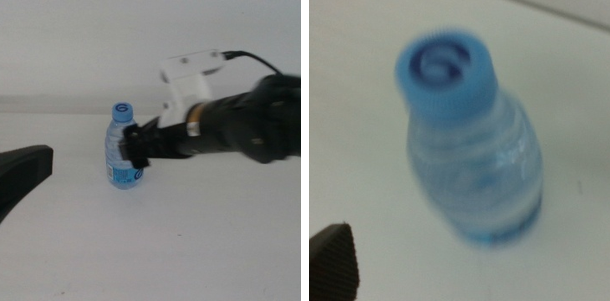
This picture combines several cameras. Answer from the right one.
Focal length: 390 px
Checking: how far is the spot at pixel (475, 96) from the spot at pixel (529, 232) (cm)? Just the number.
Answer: 12.4
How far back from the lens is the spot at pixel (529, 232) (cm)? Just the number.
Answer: 25.6
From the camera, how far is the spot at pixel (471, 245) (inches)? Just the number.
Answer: 10.1
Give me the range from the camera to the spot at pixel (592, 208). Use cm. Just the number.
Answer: 25.7
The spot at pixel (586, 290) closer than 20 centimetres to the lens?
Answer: no
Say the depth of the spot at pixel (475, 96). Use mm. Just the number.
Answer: 167
